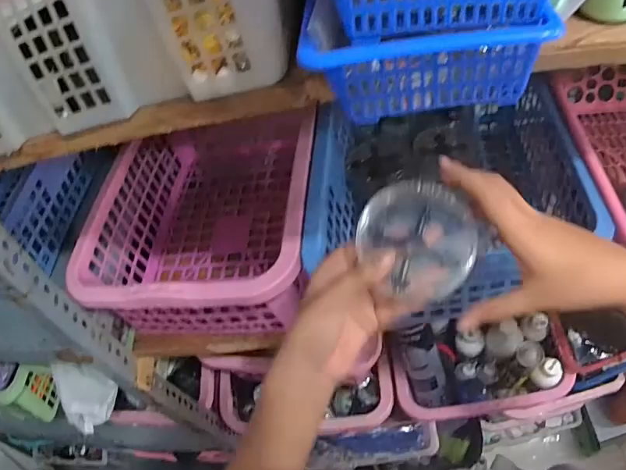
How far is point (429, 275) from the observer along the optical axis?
351mm

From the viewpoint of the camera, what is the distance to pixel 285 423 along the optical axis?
0.370 m

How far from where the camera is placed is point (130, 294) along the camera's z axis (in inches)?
19.60

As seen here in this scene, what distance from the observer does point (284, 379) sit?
1.175 ft

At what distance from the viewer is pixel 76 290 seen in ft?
1.679

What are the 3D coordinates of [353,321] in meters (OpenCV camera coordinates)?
(0.031, 0.069, 0.379)

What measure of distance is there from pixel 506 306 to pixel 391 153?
37.6 centimetres

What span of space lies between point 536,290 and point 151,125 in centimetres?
29.1

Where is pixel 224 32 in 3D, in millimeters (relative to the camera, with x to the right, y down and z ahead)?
(-58, -116, 265)

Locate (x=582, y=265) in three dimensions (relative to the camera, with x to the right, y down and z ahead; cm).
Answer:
(17.6, 2.5, 28.1)

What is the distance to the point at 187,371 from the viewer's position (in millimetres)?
845

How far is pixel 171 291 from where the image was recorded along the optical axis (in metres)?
0.488

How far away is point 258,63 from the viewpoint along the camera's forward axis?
28.1 centimetres

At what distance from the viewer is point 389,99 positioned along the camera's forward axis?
0.241 meters
